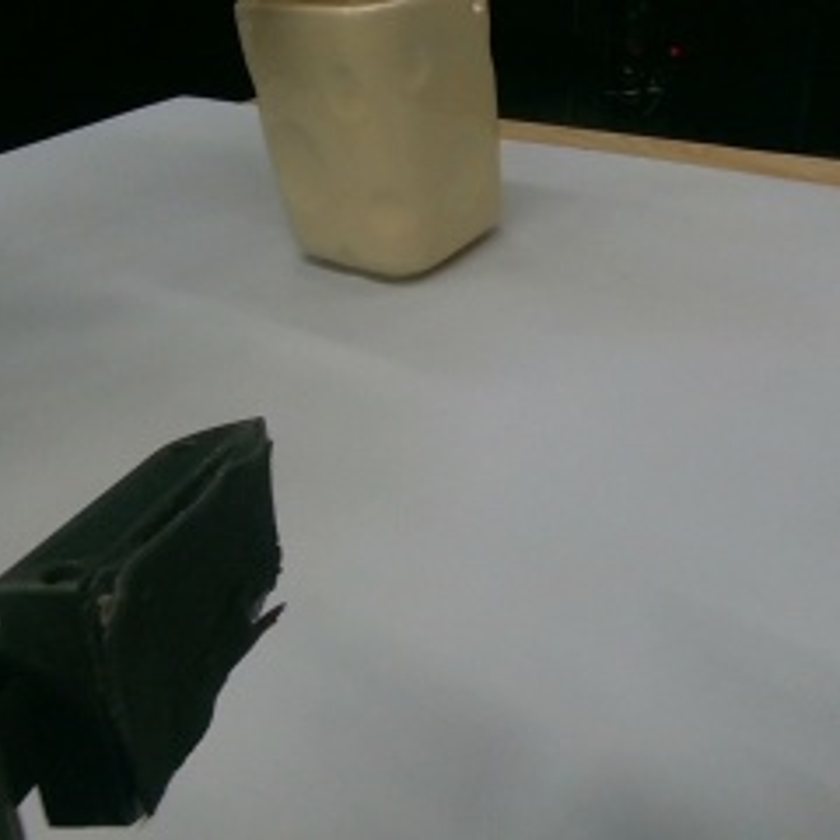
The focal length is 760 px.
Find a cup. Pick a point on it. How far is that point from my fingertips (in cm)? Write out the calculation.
Where the fingertips would meet: pixel (577, 463), depth ≈ 11.2 cm
Cup: pixel (372, 134), depth ≈ 29.4 cm
Ahead = object depth - fingertip depth = 29.4 - 11.2 = 18.2 cm
Right of the fingertips ≈ -6.5 cm
Down from the fingertips ≈ -11.7 cm
Distance = sqrt(ahead^2 + right^2 + down^2) = sqrt(18.2^2 + (-6.5)^2 + (-11.7)^2) = 22.6 cm
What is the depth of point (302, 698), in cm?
17.4
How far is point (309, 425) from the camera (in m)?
0.258
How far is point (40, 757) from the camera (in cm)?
6.5
